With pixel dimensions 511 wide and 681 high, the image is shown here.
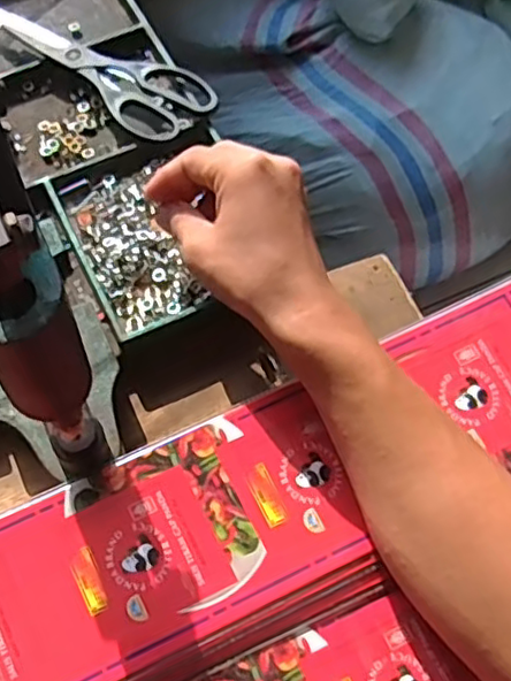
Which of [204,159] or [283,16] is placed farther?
[283,16]

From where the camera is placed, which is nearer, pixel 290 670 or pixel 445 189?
pixel 290 670

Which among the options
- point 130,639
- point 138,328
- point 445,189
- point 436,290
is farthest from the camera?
point 436,290

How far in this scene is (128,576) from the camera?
1.229 ft

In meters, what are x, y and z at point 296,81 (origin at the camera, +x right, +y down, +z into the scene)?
(0.059, -0.409, 1.191)

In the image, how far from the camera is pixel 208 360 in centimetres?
47.3

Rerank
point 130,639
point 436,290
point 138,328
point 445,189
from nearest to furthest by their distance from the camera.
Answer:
point 130,639 → point 138,328 → point 445,189 → point 436,290

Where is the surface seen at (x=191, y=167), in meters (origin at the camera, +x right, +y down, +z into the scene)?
(-0.039, -0.099, 0.418)

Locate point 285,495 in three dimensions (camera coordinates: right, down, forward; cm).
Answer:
(1.7, 9.0, 40.7)

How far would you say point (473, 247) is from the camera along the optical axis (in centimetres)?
128.9

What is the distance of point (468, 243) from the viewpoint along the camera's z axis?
4.174 ft

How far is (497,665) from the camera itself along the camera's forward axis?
347mm

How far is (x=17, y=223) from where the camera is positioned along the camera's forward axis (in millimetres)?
220

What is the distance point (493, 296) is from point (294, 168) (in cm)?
16.2

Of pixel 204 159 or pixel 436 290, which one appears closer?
pixel 204 159

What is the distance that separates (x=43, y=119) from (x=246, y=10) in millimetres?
771

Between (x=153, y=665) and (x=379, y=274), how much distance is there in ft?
1.023

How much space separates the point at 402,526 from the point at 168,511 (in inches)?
4.99

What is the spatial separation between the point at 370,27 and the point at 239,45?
20.6 centimetres

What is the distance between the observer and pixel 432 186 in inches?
46.80

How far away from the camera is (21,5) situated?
620mm

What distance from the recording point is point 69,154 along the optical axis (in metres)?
0.532

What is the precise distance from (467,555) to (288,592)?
98mm
